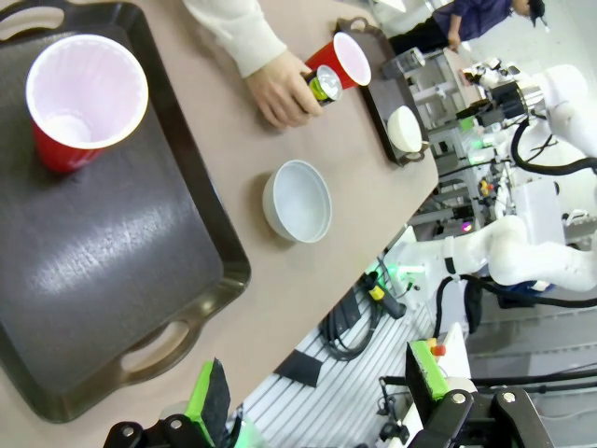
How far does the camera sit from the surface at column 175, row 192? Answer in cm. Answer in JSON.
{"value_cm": 37.5}
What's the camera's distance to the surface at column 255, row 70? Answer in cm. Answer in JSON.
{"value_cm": 41.6}
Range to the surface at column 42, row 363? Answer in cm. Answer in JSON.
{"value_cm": 23.0}
